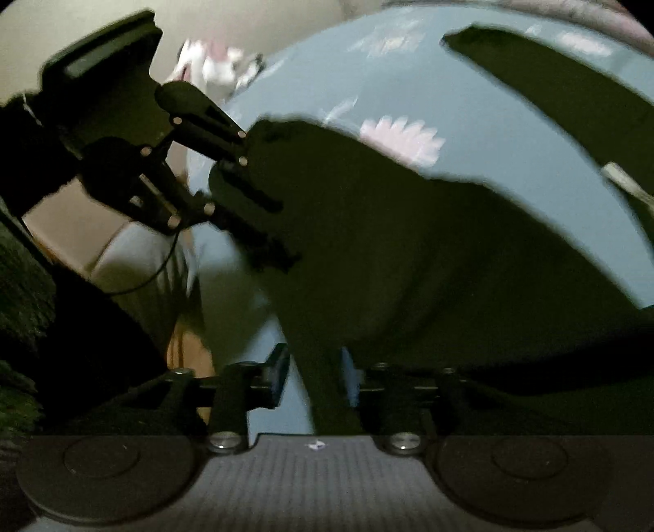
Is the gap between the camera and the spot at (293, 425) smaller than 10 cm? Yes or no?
No
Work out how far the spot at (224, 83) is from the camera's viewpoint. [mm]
It's about 797 mm away.
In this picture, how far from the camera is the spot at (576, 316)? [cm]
Close to 13.2 cm.
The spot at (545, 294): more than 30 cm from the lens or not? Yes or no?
No
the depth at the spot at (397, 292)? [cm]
I'd estimate 20.8 cm.
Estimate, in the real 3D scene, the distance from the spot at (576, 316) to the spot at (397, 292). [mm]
Around 126 mm.
